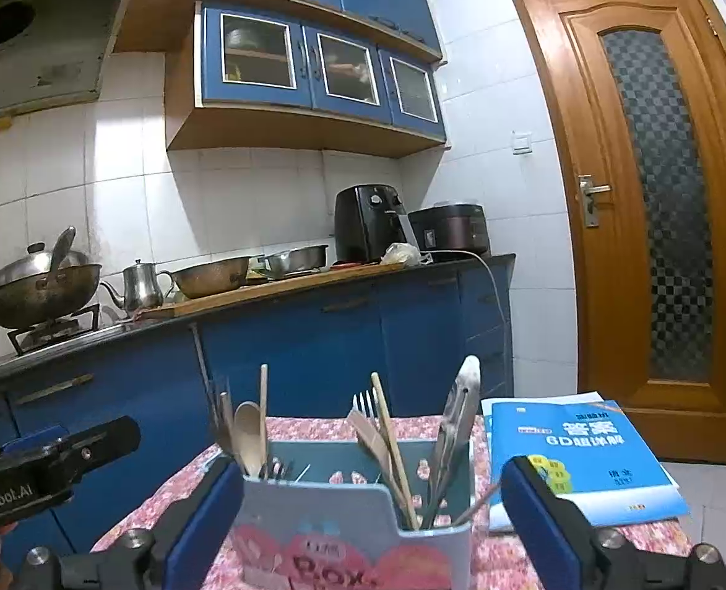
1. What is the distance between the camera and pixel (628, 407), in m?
Close to 1.092 m.
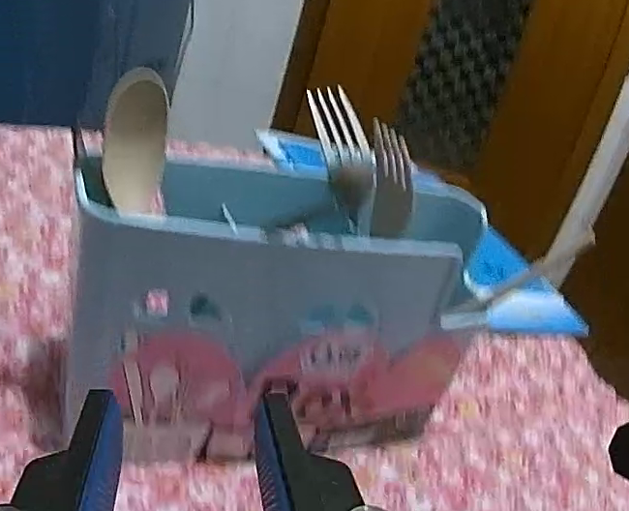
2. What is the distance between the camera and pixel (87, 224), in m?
Close to 0.178 m.
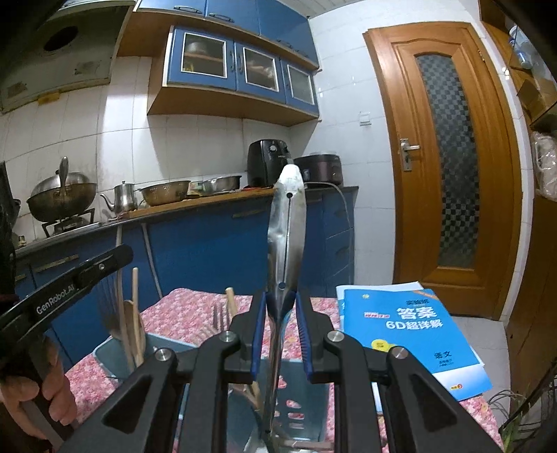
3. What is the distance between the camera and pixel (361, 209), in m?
Close to 1.347 m.
